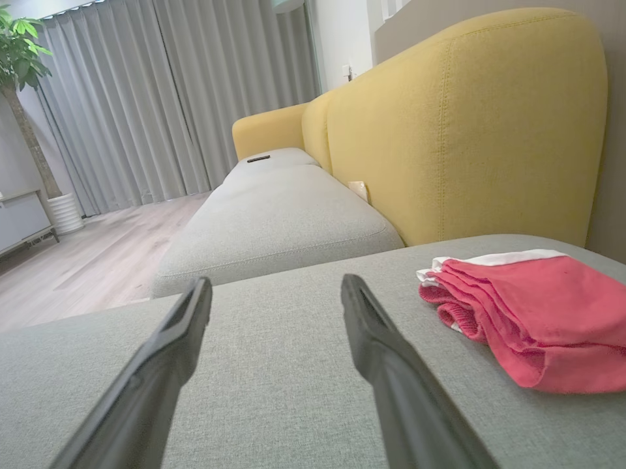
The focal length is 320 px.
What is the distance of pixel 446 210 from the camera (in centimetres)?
61.7

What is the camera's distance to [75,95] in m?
3.259

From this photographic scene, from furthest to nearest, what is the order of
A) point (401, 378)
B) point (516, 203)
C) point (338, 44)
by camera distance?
point (338, 44), point (516, 203), point (401, 378)

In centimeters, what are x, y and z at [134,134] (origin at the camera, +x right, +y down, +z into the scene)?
(-199.8, -112.9, 346.4)

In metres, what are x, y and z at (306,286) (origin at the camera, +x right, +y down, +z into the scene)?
(-0.009, 0.067, 0.412)

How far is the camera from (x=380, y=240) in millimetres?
693

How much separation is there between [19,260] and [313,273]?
3.025 m

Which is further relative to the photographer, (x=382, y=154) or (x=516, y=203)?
(x=382, y=154)

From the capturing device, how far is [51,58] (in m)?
3.120

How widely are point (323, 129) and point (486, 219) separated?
1229 millimetres

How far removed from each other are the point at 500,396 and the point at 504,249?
279mm

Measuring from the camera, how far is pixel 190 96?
135.95 inches

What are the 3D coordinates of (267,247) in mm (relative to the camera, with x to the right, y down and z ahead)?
(-95, 28, 670)

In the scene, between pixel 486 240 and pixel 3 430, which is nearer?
pixel 3 430

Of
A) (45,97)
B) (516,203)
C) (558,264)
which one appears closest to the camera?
(558,264)

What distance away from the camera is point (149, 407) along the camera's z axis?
0.194 ft

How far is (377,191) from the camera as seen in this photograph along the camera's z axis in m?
0.900

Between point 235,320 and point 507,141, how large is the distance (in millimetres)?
519

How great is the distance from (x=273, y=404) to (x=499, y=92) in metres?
0.565

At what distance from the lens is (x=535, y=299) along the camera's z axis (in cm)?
25.5

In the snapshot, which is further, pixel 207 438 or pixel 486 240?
pixel 486 240

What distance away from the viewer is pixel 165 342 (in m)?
0.074

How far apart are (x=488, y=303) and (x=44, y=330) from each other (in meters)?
0.552
